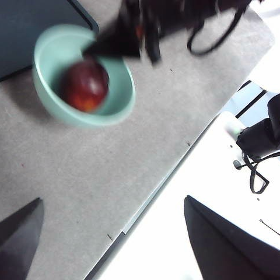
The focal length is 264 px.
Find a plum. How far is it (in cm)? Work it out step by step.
Location: (85, 85)
Opposite edges: (67, 69), (104, 101)
Size in pixels = sqrt((104 - 67)^2 + (101 - 69)^2) = 49 px
Physical size: about 5.9 cm
Distance = focal length * physical size / size in pixels = 264 * 5.9 / 49 = 31.8 cm
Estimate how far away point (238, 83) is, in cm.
61.6
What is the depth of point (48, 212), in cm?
31.7
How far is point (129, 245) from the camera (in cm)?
34.4
